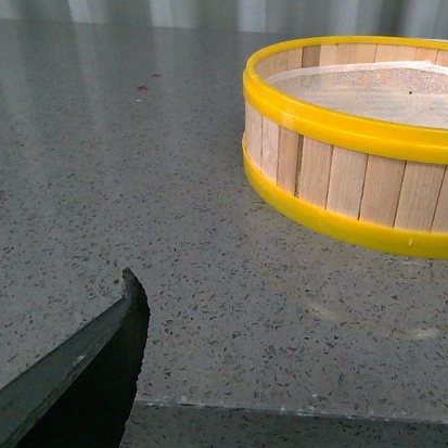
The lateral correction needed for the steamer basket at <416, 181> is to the right.
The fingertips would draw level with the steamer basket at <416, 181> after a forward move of 0.106 m.
